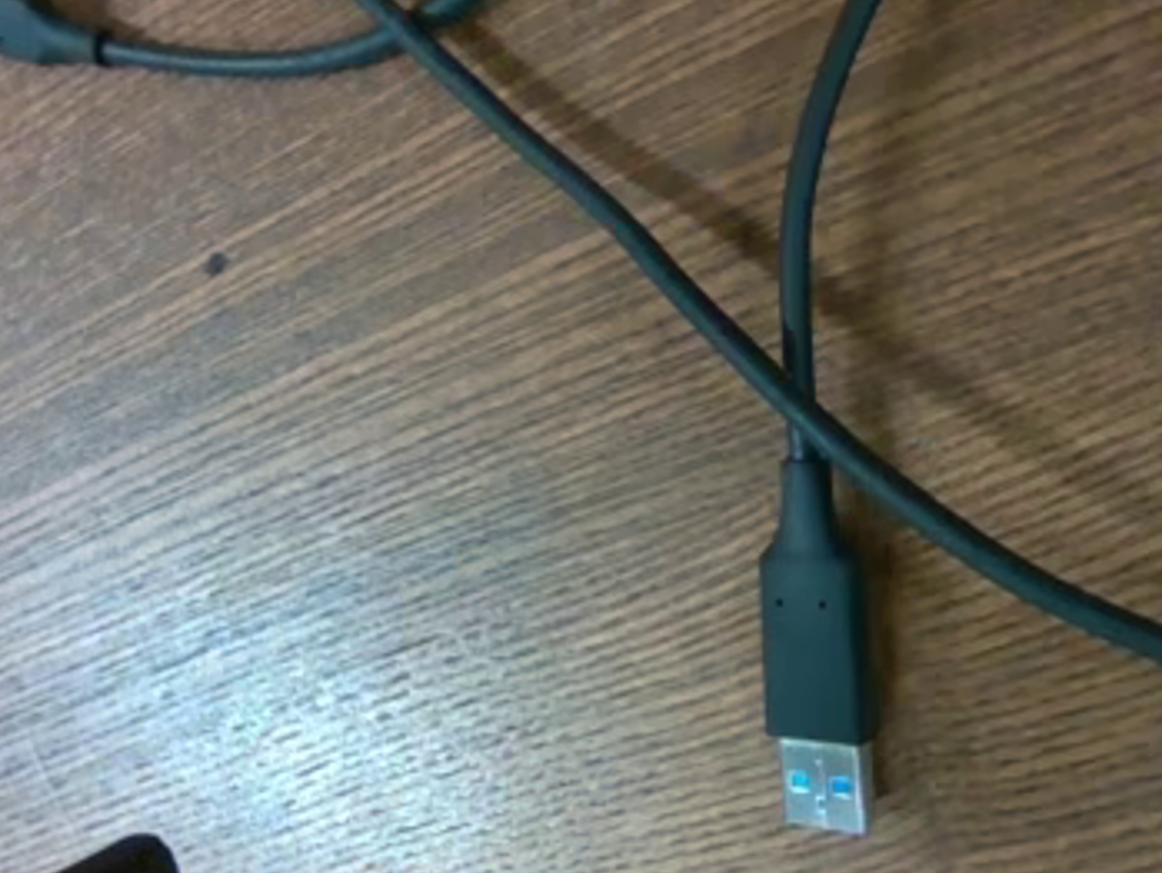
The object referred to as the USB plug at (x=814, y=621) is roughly 2 in long.
